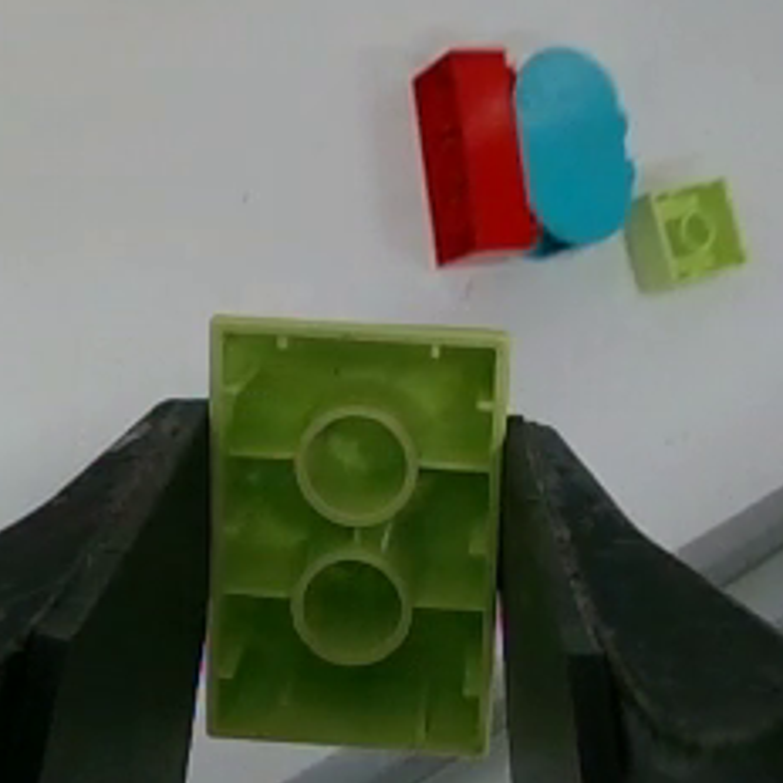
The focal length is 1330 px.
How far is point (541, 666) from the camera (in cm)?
9.7
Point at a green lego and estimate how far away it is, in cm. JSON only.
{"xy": [352, 622], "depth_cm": 14.0}
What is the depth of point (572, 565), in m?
0.097
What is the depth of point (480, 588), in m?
0.140
